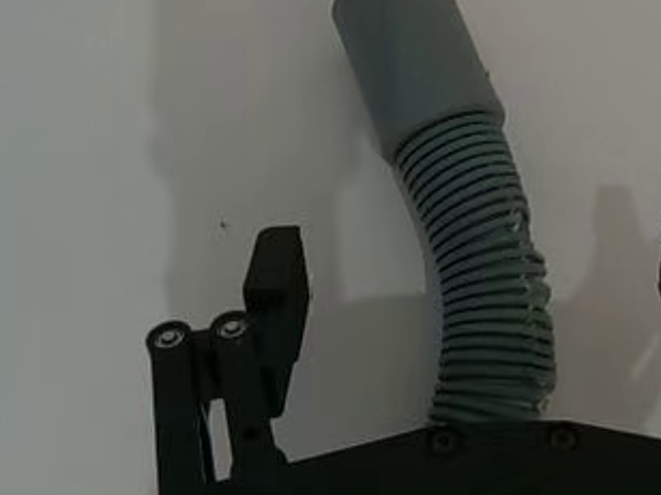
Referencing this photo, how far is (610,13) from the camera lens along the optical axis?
0.623 ft

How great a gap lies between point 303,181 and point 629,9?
8.7 cm

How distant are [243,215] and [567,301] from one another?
0.238 ft

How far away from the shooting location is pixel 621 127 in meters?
0.184

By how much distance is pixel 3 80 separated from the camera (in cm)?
20.2

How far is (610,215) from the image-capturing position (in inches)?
7.11

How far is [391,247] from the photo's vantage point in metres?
0.186

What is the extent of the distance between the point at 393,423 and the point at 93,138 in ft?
0.302

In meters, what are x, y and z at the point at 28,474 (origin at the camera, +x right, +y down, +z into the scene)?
(-0.057, 0.043, 0.179)

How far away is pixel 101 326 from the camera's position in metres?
0.184

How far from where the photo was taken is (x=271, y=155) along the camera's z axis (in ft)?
0.634

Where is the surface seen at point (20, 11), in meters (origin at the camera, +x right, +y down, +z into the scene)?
(-0.073, -0.056, 0.205)

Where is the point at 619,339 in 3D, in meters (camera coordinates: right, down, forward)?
(0.061, 0.020, 0.175)

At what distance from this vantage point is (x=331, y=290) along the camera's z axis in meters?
0.184

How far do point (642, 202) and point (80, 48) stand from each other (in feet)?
0.442

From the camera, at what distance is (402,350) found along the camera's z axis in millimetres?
183

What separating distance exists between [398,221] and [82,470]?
79 millimetres
